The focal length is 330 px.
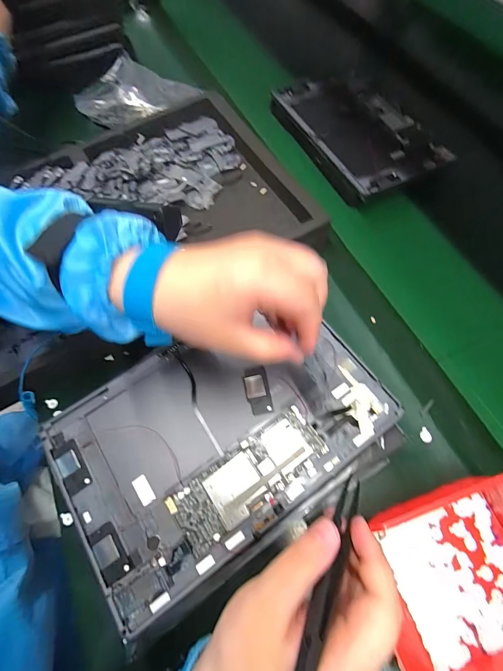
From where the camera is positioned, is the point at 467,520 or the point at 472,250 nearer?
the point at 467,520

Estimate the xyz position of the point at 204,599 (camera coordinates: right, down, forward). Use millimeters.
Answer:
(-32, 179, 222)

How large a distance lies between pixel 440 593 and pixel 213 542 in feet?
0.603

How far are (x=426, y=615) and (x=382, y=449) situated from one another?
0.127 meters

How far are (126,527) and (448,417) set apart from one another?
0.969 ft

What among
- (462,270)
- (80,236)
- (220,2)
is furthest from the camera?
(220,2)

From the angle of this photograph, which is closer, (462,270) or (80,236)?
(80,236)

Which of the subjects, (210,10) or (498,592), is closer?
(498,592)

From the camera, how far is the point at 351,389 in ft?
0.910

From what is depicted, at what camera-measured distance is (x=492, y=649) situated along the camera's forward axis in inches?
9.48

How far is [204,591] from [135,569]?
5.0 centimetres

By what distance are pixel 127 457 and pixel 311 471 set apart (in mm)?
147

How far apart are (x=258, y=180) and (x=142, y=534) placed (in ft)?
1.323

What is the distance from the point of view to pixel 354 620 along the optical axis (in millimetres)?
152

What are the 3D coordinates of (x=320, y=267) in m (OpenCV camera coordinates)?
(0.042, -0.041, 0.197)

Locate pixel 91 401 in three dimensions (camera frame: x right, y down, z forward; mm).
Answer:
(-138, 57, 281)

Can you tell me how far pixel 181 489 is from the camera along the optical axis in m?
0.251

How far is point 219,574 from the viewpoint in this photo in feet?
0.744

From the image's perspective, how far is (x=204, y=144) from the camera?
44.4 cm

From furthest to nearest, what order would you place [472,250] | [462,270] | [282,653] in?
[472,250] > [462,270] > [282,653]

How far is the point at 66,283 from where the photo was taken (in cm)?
19.2

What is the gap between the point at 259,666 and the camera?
0.505 ft

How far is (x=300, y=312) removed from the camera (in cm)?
18.6
